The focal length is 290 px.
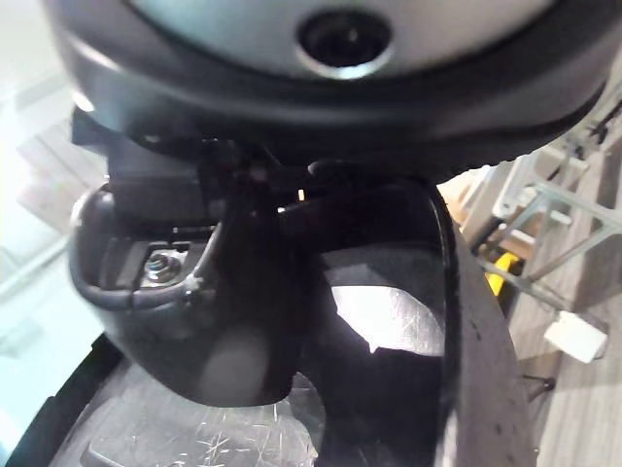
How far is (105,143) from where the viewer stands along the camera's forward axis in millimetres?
63

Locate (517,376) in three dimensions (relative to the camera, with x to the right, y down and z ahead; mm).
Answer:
(51, 34, 73)

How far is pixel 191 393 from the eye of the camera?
0.079m

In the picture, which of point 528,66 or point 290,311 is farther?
point 290,311

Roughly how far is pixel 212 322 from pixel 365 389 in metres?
0.043

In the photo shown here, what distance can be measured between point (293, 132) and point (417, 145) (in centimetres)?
2.6

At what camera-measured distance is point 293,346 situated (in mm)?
84

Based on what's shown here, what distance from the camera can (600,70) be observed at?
0.167 feet

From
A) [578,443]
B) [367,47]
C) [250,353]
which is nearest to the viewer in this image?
[367,47]

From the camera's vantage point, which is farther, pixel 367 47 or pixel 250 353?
pixel 250 353

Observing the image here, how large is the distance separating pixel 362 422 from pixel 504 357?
3.9 centimetres

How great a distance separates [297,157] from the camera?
6.6cm

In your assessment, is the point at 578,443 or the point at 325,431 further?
the point at 578,443

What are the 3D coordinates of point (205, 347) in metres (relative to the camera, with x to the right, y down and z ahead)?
(-0.025, 0.025, 0.067)

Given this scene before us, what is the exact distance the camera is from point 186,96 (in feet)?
0.166

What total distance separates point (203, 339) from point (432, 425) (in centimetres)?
5.4

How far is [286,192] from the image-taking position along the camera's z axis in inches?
3.50

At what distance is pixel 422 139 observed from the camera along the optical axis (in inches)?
2.30

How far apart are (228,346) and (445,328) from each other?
0.163 ft

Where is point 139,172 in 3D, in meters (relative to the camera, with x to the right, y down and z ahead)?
(-0.037, -0.014, 0.061)

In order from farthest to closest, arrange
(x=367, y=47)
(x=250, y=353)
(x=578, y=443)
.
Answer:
(x=578, y=443) → (x=250, y=353) → (x=367, y=47)

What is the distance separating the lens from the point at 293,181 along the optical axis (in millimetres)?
83

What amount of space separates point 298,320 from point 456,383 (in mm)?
45
